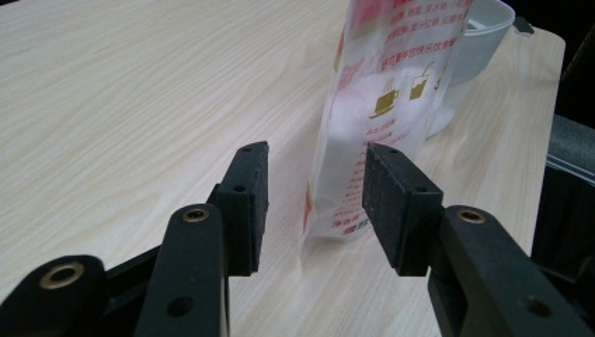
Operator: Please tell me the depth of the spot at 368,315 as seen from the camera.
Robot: about 18 cm
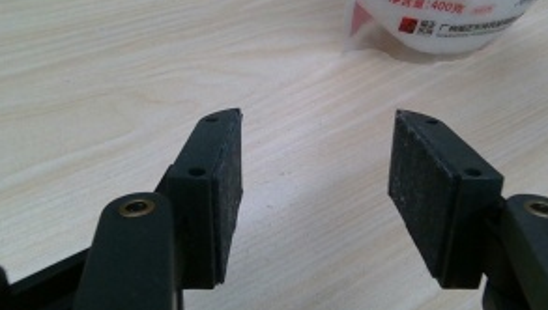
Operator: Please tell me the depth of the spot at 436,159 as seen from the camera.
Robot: about 9 cm
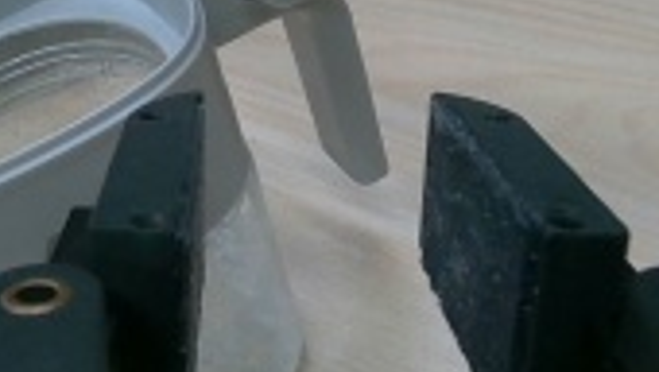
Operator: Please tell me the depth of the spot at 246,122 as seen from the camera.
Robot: about 28 cm
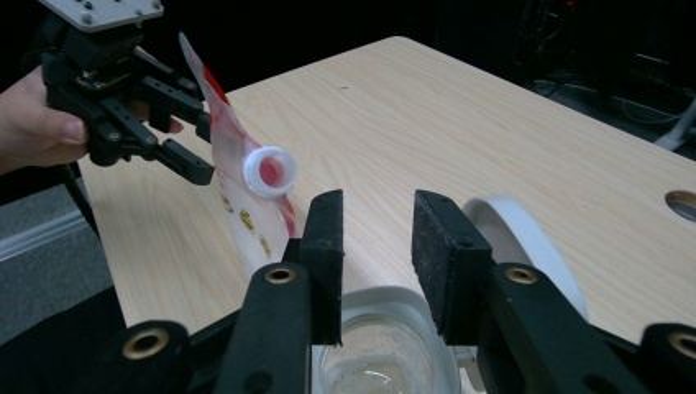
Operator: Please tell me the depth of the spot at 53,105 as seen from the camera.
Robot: about 25 cm
